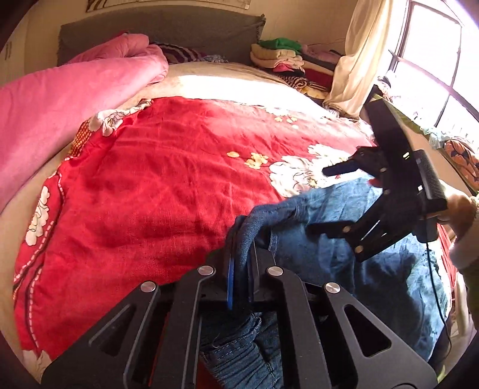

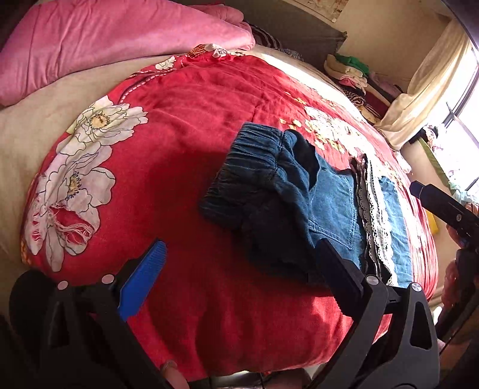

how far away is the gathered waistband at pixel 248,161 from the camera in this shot About 12.6 cm.
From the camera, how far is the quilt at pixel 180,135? 18.9 cm, roughly.
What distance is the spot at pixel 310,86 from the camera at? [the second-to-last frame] I'd estimate 139.6 cm.
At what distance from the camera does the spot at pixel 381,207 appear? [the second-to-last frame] It's 13.4 cm away.
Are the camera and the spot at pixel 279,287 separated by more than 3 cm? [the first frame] Yes.
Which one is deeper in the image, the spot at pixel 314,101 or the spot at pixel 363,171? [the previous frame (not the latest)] the spot at pixel 314,101
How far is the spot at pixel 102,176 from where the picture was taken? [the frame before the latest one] It's roughly 19.6 cm from the lens.
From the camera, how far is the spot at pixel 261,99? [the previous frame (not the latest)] I'd say 57.7 cm.
